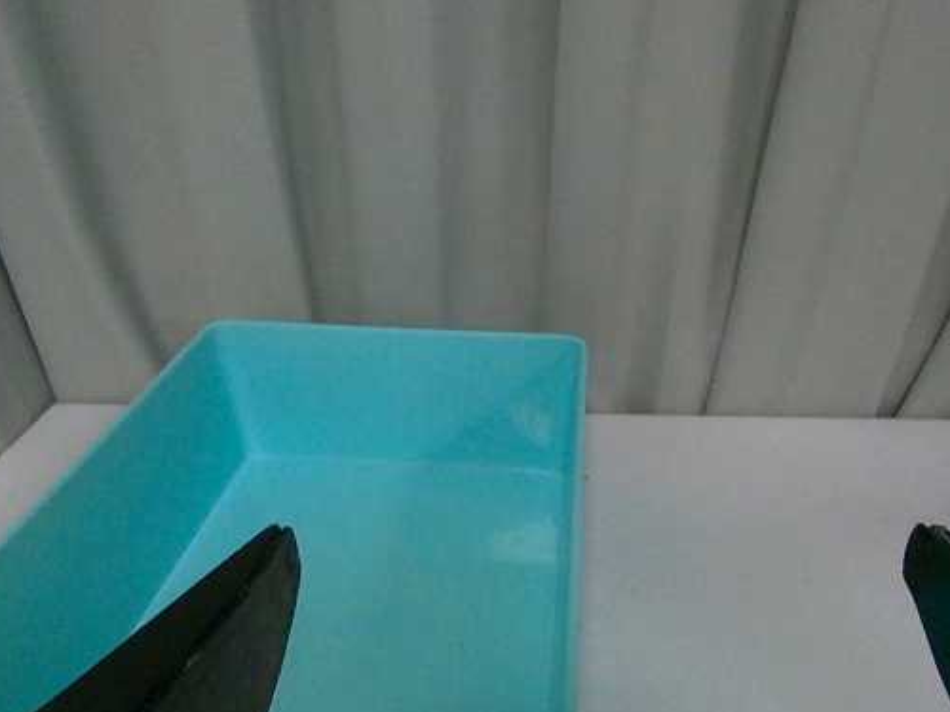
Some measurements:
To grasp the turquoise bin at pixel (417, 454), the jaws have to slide left.
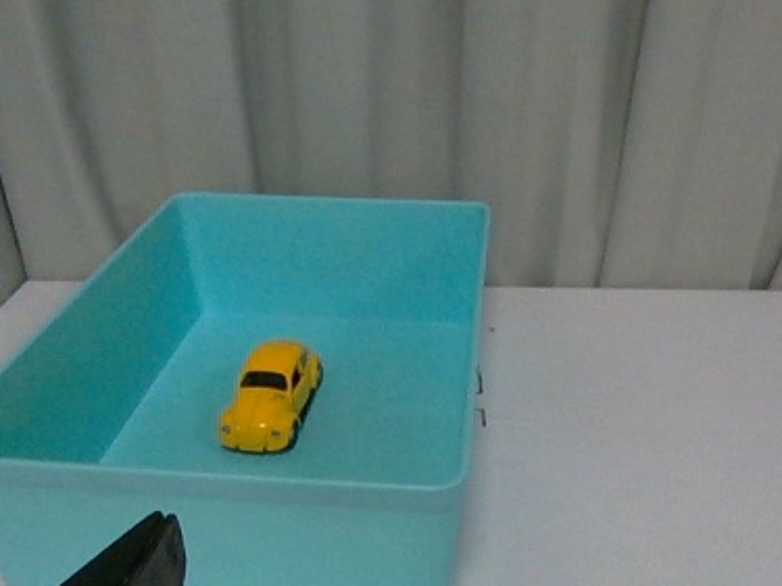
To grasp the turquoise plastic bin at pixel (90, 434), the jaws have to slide left.
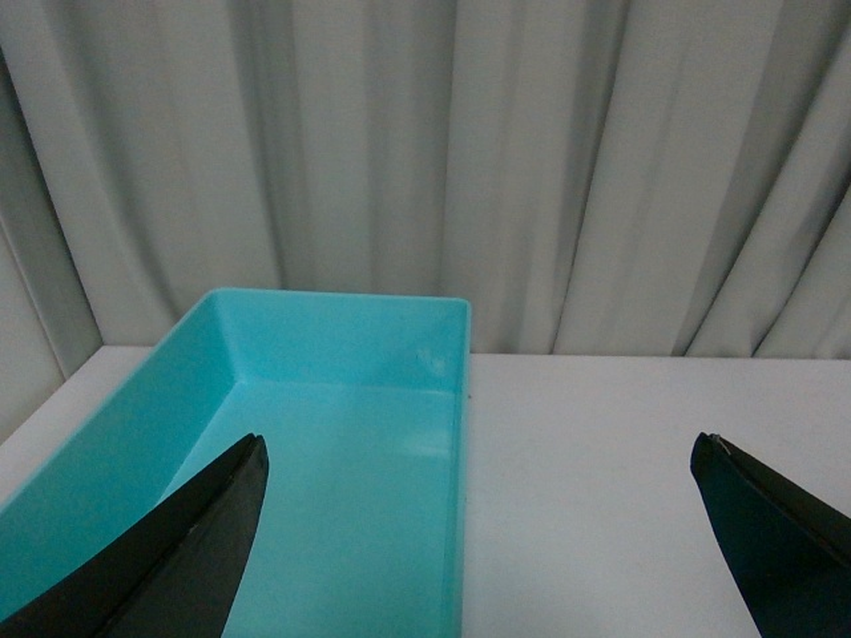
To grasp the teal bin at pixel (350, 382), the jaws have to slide left.
